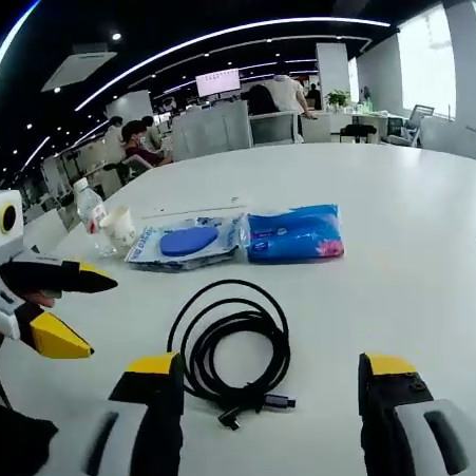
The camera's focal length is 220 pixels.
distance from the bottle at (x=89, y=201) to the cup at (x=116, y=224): 101 millimetres
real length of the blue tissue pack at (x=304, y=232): 131 millimetres
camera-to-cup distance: 347 millimetres
